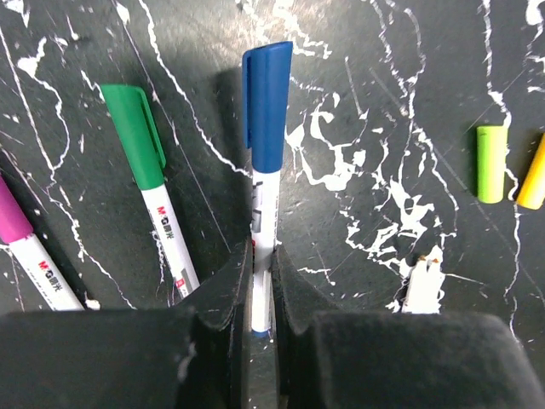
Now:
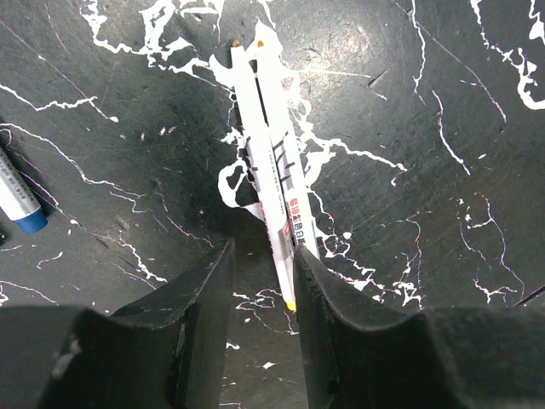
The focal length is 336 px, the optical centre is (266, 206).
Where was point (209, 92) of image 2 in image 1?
[393, 277]
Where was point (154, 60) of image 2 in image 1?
[372, 255]
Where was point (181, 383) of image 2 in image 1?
on the gripper
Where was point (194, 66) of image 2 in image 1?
[391, 262]
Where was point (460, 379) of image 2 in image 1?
on the gripper
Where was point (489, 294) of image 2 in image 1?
out of view
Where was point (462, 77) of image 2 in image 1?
[532, 292]
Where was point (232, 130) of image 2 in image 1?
[395, 301]
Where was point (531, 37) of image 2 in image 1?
out of view
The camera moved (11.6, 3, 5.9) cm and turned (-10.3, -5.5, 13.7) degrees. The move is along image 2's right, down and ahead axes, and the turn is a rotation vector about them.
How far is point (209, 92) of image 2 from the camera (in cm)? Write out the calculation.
In image 1: (393, 277)
Lens distortion: small
Corrected for the turn = (393, 277) rotated by (10.3, 5.5, -13.7) degrees = (436, 181)
Shift in x = 436 - 209 = 227 px
Pixels from centre = 436 - 266 = 170 px
Depth = (focal length × move right - pixels from centre × move ahead) / shift = (336 × 11.6 - 170 × 5.9) / 227 = (3897.6 - 1003) / 227 = 2894.6 / 227 = 12.8 cm
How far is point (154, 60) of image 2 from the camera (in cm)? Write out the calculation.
In image 1: (372, 255)
Lens distortion: small
Corrected for the turn = (372, 255) rotated by (10.3, 5.5, -13.7) degrees = (410, 164)
Shift in x = 410 - 154 = 256 px
Pixels from centre = 410 - 266 = 144 px
Depth = (focal length × move right - pixels from centre × move ahead) / shift = (336 × 11.6 - 144 × 5.9) / 256 = (3897.6 - 849.6) / 256 = 3048 / 256 = 11.9 cm
